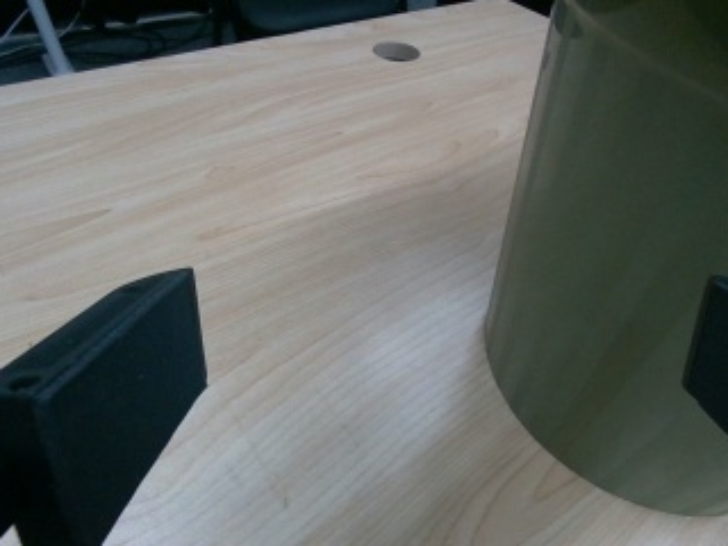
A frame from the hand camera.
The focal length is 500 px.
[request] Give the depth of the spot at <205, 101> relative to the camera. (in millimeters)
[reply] 420
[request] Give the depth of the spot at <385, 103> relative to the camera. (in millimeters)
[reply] 434
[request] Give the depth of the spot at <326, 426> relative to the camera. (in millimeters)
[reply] 224
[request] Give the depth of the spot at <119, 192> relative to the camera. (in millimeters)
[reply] 332
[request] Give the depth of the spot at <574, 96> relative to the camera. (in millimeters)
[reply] 134
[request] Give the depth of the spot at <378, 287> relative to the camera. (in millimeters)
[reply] 283
